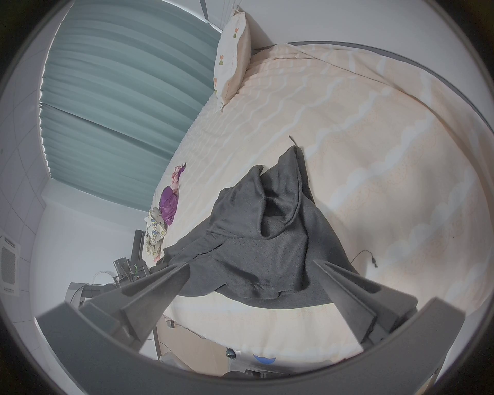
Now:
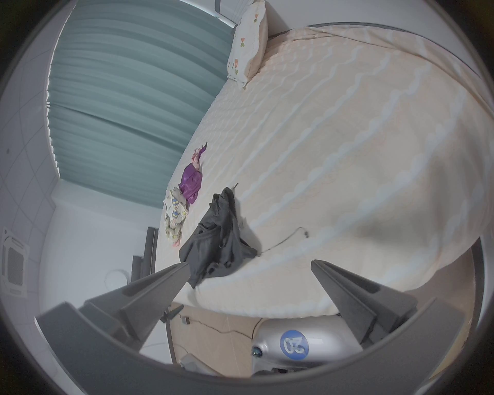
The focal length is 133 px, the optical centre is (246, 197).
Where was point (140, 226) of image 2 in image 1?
[128, 228]
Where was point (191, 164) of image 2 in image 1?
[168, 187]
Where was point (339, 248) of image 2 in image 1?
[255, 319]
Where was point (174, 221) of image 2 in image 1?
[154, 239]
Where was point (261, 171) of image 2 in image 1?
hidden
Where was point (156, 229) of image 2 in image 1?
[143, 232]
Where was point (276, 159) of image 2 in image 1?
hidden
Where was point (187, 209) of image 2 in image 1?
[165, 229]
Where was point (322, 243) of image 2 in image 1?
[245, 309]
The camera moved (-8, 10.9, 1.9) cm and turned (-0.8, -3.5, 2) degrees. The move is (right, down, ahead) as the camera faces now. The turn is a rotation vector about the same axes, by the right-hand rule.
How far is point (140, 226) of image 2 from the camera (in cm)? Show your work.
Match in image 1: (128, 228)
Lens distortion: too large to triangulate
Depth ≈ 224.3 cm
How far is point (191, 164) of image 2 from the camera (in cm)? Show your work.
Match in image 1: (168, 187)
Lens distortion: too large to triangulate
Depth ≈ 57.9 cm
